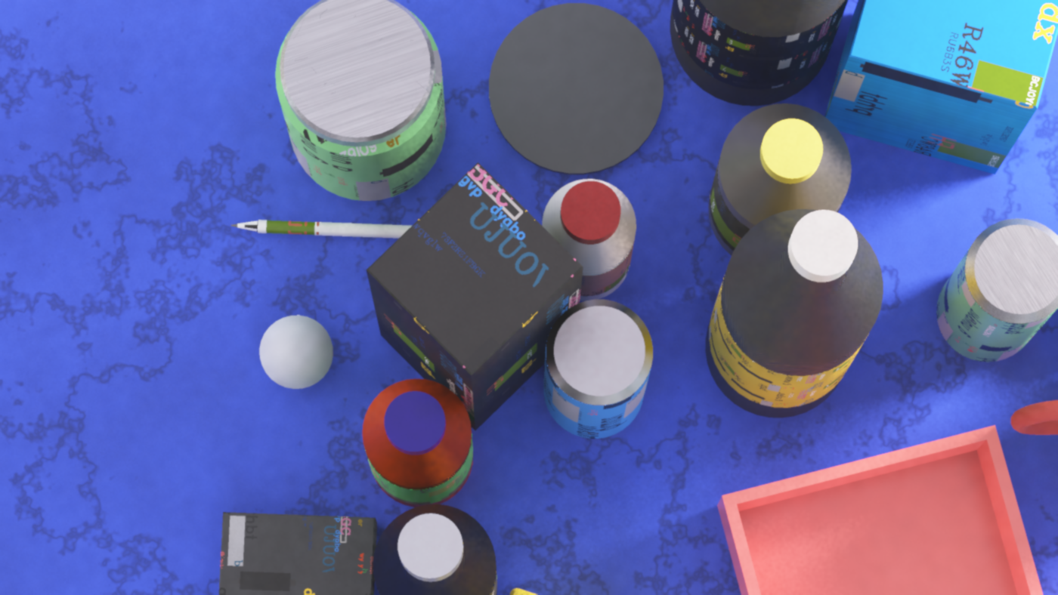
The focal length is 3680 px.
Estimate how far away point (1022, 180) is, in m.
1.96
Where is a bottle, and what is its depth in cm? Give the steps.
Location: (434, 554)
Edge pixels: (375, 549), (493, 549)
Size in pixels = 493 - 375 = 118 px
True size: about 5.7 cm
Distance = focal length * true size / size in pixels = 3680 * 5.7 / 118 = 177.8 cm
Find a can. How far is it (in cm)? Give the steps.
Location: (1000, 291)
Edge pixels: (960, 261), (1046, 319)
Size in pixels = sqrt((1046 - 960)^2 + (319 - 261)^2) = 104 px
True size: about 5.1 cm
Distance = focal length * true size / size in pixels = 3680 * 5.1 / 104 = 180.5 cm
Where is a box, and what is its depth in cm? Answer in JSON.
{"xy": [474, 293], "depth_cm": 174.9}
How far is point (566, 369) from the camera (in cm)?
180.9
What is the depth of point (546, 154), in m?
1.96
